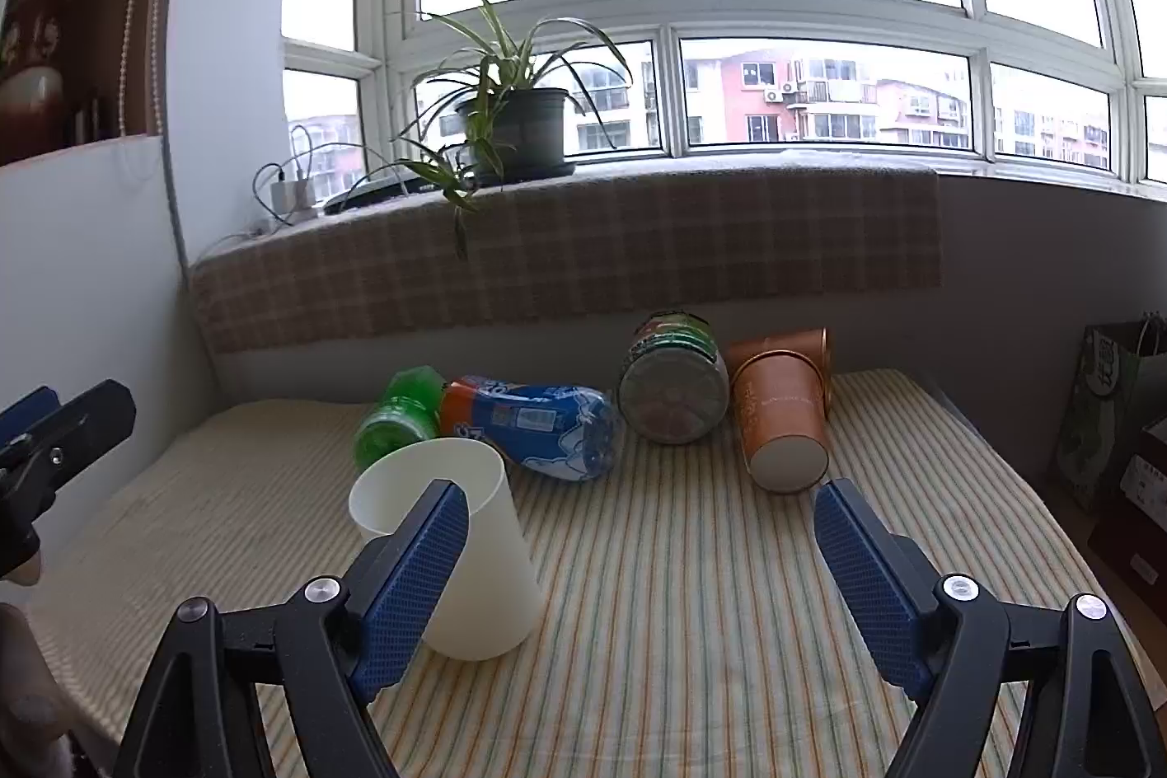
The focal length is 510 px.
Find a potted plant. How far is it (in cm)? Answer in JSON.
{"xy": [511, 114], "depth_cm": 54.7}
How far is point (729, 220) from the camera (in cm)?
46.2
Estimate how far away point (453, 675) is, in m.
0.197
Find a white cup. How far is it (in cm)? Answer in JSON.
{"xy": [488, 608], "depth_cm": 19.6}
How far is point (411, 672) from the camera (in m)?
0.196
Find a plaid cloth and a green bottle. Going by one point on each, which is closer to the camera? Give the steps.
Plaid cloth: at (598, 240), depth ≈ 47.0 cm
Green bottle: at (405, 415), depth ≈ 32.9 cm
Comparison: 32.9 < 47.0
Answer: green bottle
